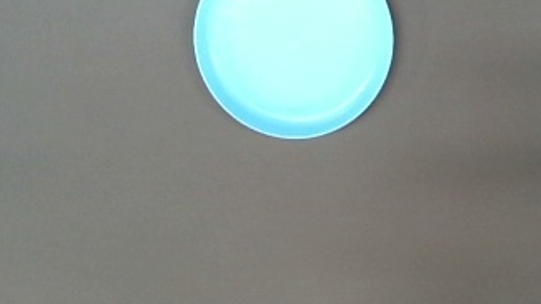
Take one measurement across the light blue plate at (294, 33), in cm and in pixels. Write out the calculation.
Actual span ≈ 18.4 cm
Edges: (195, 38), (393, 38)
Span in pixels = 393 - 195 = 198 px
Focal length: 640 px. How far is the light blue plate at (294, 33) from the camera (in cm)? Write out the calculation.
Depth = focal length * actual span / span in pixels = 640 * 18.4 / 198 = 59.5 cm
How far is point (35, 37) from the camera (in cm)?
61.9
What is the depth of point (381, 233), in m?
0.645
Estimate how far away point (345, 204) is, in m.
0.640
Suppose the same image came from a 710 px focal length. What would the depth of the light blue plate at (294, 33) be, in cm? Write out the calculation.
Depth = focal length * actual span / span in pixels = 710 * 18.4 / 198 = 66.0 cm
